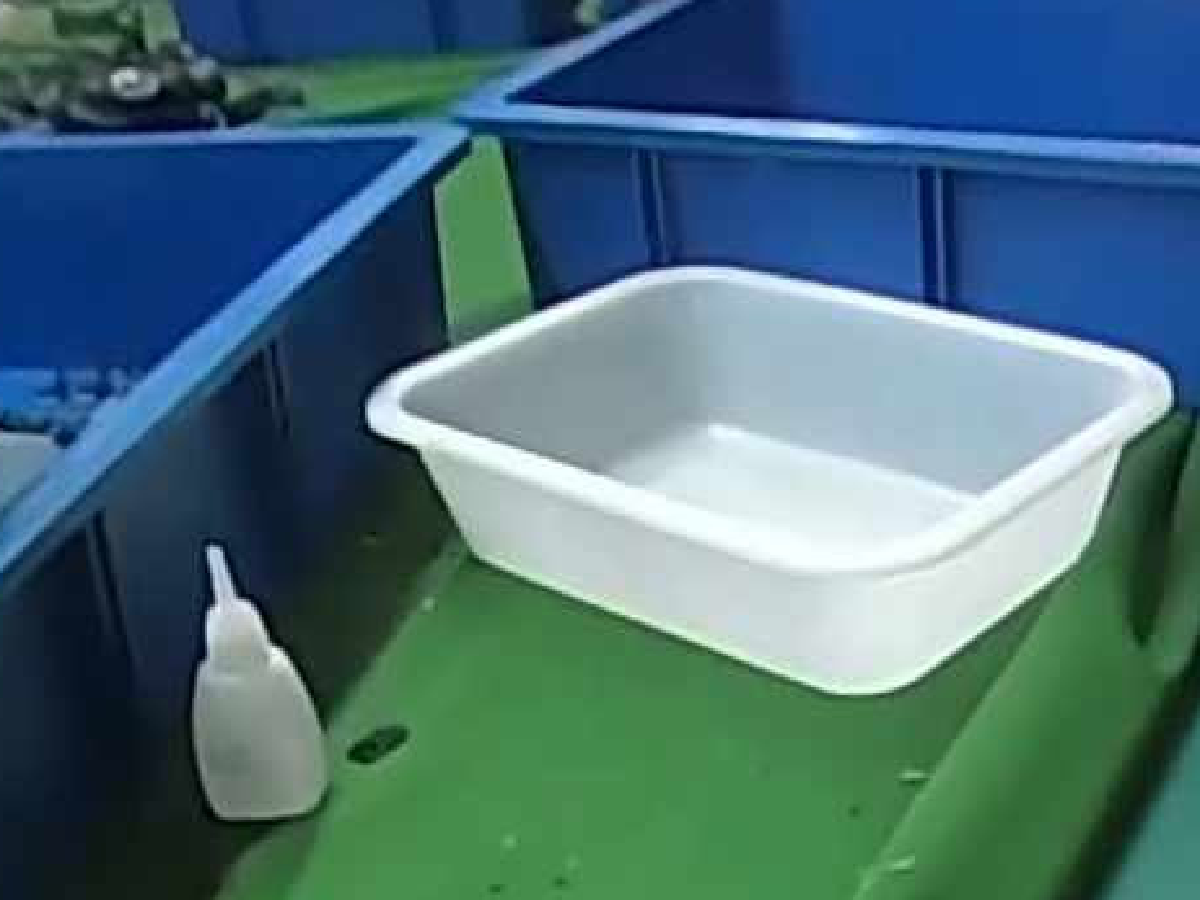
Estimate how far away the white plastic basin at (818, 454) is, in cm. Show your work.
Endpoints: (372, 390), (1088, 547)
Physical span ≈ 26.1 cm
Apparent span = sqrt((1088 - 372)^2 + (547 - 390)^2) = 733 px
Focal length ≈ 1950 px
Distance = focal length * physical span / apparent span = 1950 * 26.1 / 733 = 69.4 cm
